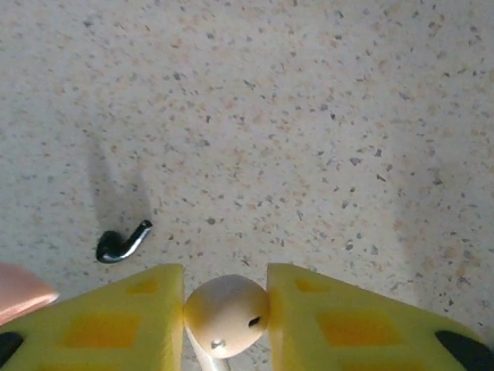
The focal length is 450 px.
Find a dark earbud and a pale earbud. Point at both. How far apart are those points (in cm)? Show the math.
Dark earbud: at (115, 249), depth ≈ 21.9 cm
Pale earbud: at (228, 308), depth ≈ 8.3 cm
Difference across the image ≈ 6.0 cm
Depth difference = 21.9 - 8.3 = 13.6 cm
Total distance = √(difference across the image² + depth difference²) = √(6.0² + 13.6²) = 14.9 cm
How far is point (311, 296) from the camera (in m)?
0.074
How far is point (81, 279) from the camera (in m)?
0.234
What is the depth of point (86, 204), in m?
0.240
